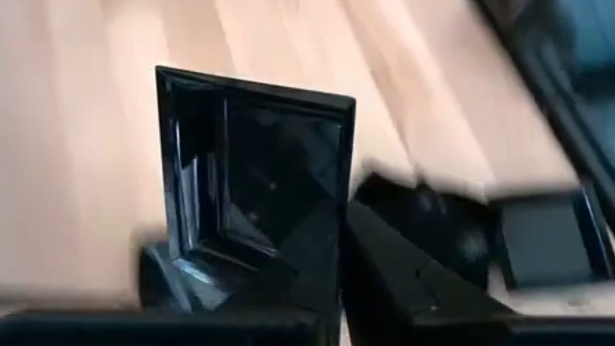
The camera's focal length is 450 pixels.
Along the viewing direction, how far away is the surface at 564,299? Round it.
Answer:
About 11 in.
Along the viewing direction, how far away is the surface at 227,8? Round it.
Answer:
About 14 in.
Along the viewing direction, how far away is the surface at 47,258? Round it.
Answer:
About 12 in.
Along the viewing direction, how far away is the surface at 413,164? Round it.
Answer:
About 12 in.
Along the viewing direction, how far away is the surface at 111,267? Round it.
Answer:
About 12 in.
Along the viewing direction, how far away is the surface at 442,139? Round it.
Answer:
About 12 in.
